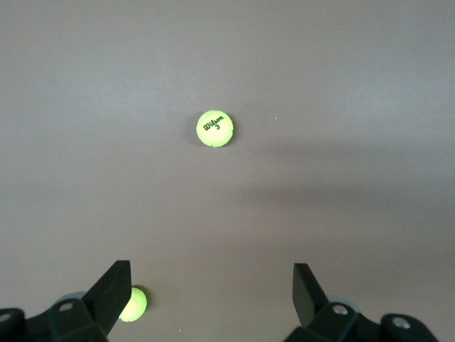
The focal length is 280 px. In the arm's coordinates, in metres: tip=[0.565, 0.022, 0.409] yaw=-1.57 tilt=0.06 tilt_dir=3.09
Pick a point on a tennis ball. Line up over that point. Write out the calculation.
Tennis ball: pixel (215, 126)
Where the gripper would land: (225, 174)
Error right in the image ≈ -0.014 m
Error up in the image ≈ 0.096 m
Image right, in the arm's axes = (cos(yaw), sin(yaw)) = (cos(-1.57), sin(-1.57)) = (0.001, -1.000)
Image up, in the arm's axes = (-sin(yaw), cos(yaw)) = (1.000, 0.001)
Move = error right × image right + error up × image up = -0.014 × (0.001, -1.000) + 0.096 × (1.000, 0.001) = (0.096, 0.014) m
Target = tip + move = (0.565, 0.022) + (0.096, 0.014) = (0.661, 0.036) m
Distance to move = √(0.096² + 0.014²) = 0.097 m
Lined up already (within 0.02 m)? 0.097 ≥ 0.02, so no
